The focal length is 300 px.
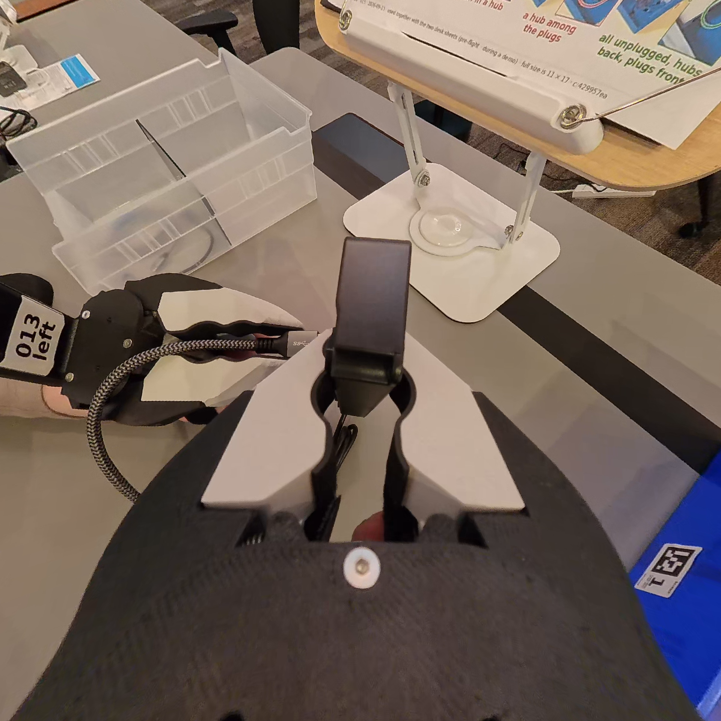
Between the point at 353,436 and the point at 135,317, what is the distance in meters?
0.183

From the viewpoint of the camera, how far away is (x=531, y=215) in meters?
0.370

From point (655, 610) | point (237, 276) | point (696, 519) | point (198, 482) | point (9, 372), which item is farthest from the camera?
point (237, 276)

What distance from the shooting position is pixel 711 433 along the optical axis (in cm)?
25.5

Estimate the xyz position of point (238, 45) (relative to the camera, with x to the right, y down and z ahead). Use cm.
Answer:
(-93.2, -240.8, 231.4)

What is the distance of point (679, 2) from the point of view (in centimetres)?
14.3

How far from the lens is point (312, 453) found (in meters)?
0.074

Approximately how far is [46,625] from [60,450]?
0.140 metres

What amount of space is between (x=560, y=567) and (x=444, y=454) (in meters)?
0.029

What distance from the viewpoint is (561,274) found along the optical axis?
1.089ft

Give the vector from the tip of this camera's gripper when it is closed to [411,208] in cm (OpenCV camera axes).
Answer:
(6.4, -17.9, 23.3)

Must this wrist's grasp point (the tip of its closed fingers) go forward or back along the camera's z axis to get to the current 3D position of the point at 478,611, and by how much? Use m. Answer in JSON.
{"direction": "back", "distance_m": 0.108}

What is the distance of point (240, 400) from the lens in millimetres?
90

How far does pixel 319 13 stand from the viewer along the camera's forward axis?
0.263 m

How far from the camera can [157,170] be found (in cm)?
43.3

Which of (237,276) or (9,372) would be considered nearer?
(9,372)

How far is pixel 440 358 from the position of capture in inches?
11.93

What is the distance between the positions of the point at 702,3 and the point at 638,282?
240 millimetres

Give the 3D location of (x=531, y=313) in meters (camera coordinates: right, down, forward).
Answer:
(0.178, -0.049, 0.315)

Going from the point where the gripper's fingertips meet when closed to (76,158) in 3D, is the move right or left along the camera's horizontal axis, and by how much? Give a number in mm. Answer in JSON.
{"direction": "left", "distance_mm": 354}

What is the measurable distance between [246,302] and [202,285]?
3.3 cm

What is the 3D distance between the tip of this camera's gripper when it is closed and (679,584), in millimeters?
241

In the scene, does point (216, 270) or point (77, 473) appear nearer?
point (77, 473)

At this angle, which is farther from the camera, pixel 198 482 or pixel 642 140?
pixel 642 140

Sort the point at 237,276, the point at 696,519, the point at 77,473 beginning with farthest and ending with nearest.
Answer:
the point at 237,276 > the point at 77,473 > the point at 696,519

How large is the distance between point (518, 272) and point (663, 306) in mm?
143

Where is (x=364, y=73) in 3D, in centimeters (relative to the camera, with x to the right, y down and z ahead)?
(2.9, -193.0, 203.1)
